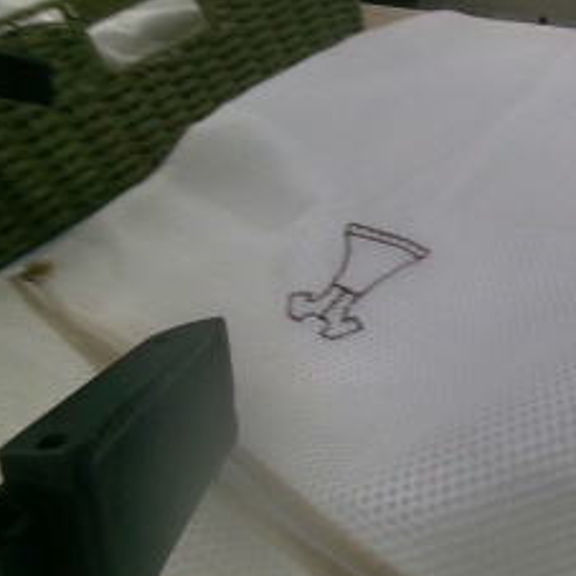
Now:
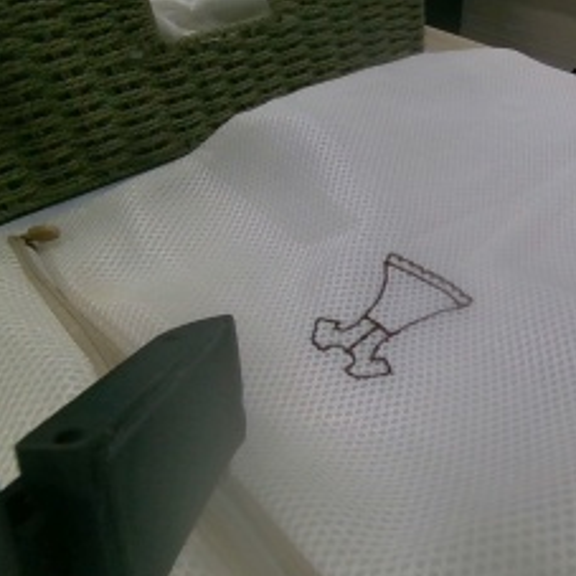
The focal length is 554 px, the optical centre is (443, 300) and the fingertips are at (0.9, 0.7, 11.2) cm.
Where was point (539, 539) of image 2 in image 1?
[510, 436]
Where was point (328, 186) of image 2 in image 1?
[286, 175]
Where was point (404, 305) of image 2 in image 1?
[368, 268]
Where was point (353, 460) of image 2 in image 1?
[334, 407]
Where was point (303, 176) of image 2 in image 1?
[261, 170]
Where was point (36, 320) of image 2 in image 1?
[44, 341]
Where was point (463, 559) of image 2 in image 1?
[444, 465]
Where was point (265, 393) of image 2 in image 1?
[251, 367]
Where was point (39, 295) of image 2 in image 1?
[42, 320]
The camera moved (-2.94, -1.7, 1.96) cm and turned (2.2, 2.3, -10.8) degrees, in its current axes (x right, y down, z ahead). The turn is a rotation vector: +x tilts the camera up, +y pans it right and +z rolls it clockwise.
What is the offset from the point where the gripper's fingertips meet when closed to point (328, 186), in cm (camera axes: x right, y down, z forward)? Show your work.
Same point in image 1: (286, 175)
Lens distortion: small
Without the rotation = (286, 175) rotated by (-2.2, -2.3, 10.8) degrees = (288, 167)
Shift in x = 288 - 328 = -40 px
Pixels from centre = 288 - 443 = -155 px
Depth = (focal length × move right - pixels from centre × move ahead) / shift = (554 × (-2.94) - (-155) × 1.96) / (-40) = (-1628.76 - (-303.8)) / (-40) = -1324.96 / (-40) = 33.1 cm
Right of the camera = (x - centre x) × depth / focal length = (328 - 443) × 33.1 / 554 = -6.9 cm
Down from the camera = (y - centre y) × depth / focal length = (186 - 300) × 33.1 / 554 = -6.8 cm
From the fingertips = (right, down, depth) - fingertips = (-6.9, -6.8, 33.1) - (0.9, 0.7, 11.2) = (-7.8, -7.5, 21.9) cm
Between the fingers? no
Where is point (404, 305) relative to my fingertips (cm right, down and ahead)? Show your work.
Same point in image 1: (368, 268)
Lens distortion: small
Without the rotation = (368, 268) rotated by (-2.2, -2.3, 10.8) degrees = (351, 273)
Shift in x = 351 - 404 = -53 px
Pixels from centre = 351 - 443 = -92 px
Depth = (focal length × move right - pixels from centre × move ahead) / shift = (554 × (-2.94) - (-92) × 1.96) / (-53) = (-1628.76 - (-180.32)) / (-53) = -1448.44 / (-53) = 27.3 cm
Right of the camera = (x - centre x) × depth / focal length = (404 - 443) × 27.3 / 554 = -1.9 cm
Down from the camera = (y - centre y) × depth / focal length = (305 - 300) × 27.3 / 554 = 0.2 cm
From the fingertips = (right, down, depth) - fingertips = (-1.9, 0.2, 27.3) - (0.9, 0.7, 11.2) = (-2.8, -0.5, 16.1) cm
Between the fingers? no
